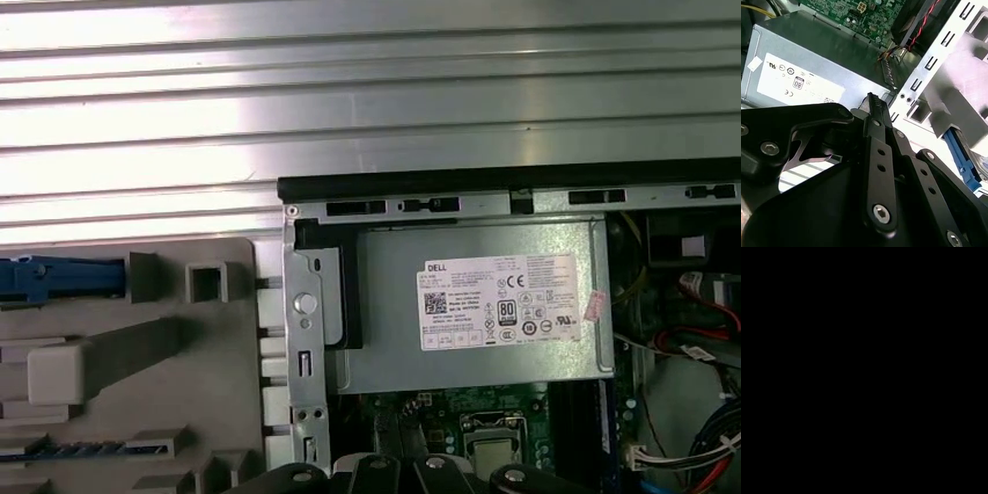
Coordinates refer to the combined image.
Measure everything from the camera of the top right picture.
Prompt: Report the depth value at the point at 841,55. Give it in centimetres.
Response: 22.0 cm.

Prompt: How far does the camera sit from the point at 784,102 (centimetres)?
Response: 21.7 cm.

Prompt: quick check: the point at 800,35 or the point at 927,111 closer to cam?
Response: The point at 800,35.

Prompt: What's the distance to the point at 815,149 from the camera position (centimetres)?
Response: 10.9 cm.

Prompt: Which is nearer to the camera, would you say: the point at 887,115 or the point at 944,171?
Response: The point at 944,171.

